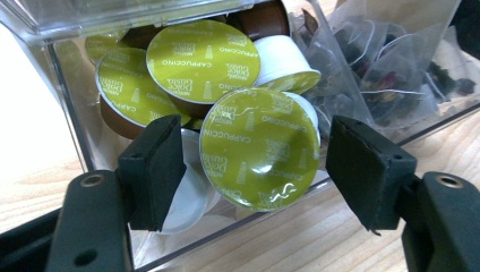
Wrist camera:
Estimate the green coffee pod's real width, not how big it looks in the image.
1: 5.3 centimeters
2: 2.1 centimeters
3: 3.3 centimeters
Answer: 1
Give me the range from the camera to the green coffee pod.
1: 10.2 centimeters
2: 36.2 centimeters
3: 19.2 centimeters
4: 5.4 centimeters
Answer: 1
